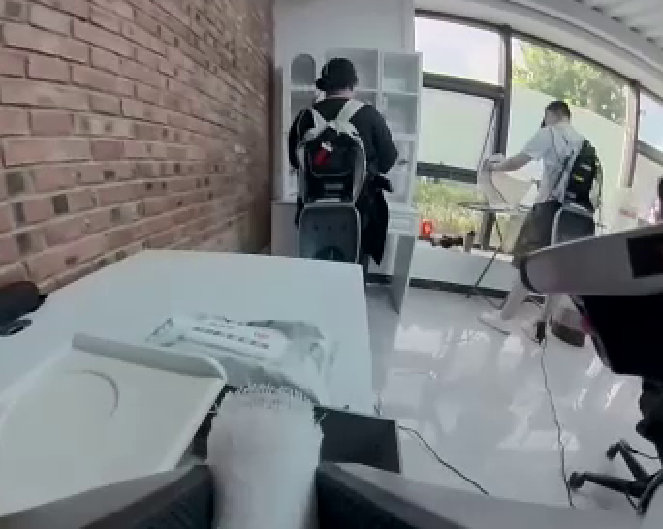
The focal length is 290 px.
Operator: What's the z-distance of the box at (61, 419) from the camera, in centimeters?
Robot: 10.3
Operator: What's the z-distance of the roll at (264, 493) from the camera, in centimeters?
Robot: 7.1
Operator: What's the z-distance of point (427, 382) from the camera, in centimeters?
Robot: 150.6
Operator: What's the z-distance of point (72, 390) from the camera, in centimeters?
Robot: 12.6
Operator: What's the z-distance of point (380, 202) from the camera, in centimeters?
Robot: 169.0
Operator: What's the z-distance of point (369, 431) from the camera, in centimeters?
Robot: 17.2
